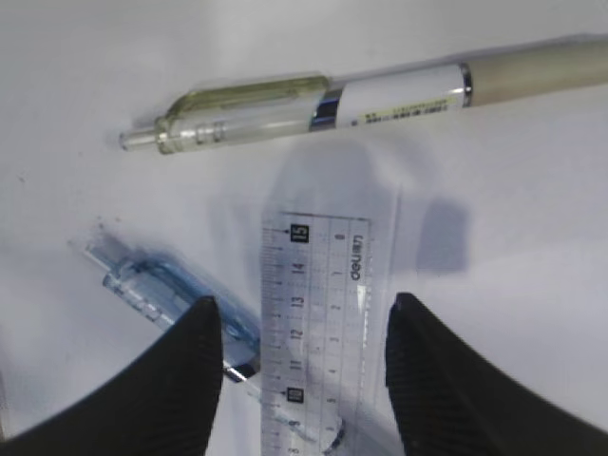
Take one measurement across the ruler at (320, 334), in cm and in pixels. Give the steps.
Physical size ≈ 3.1 cm
Edge pixels: (261, 334), (365, 334)
Size in the image = 365 − 261 = 104 px
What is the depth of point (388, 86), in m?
0.122
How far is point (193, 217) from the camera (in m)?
0.140
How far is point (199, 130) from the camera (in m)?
0.127
